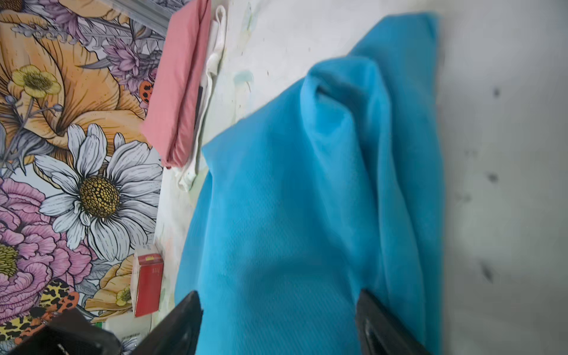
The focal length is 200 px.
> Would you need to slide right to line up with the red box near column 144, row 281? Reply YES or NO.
NO
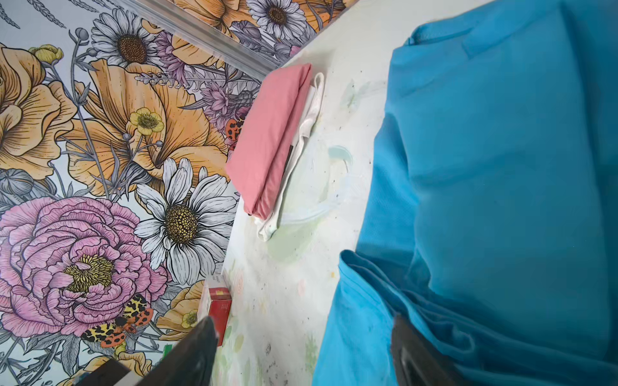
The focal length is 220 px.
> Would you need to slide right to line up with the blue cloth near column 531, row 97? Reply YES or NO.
YES
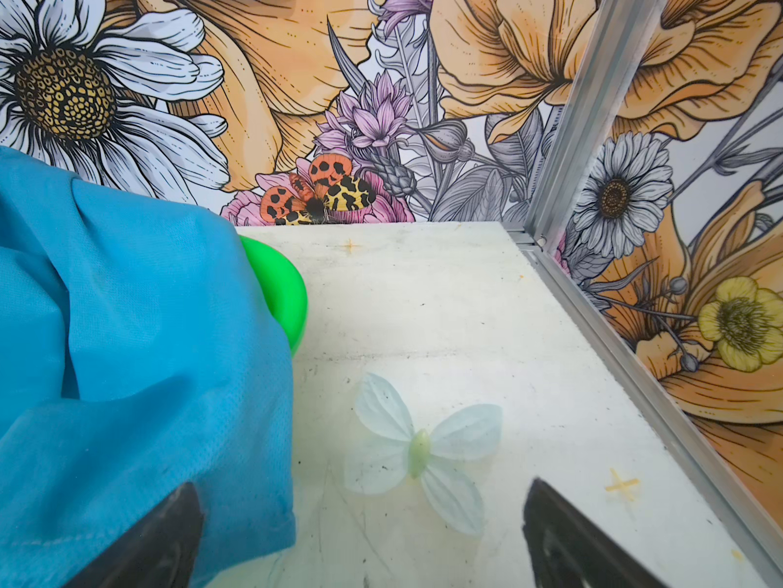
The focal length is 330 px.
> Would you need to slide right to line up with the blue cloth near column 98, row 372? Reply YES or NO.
NO
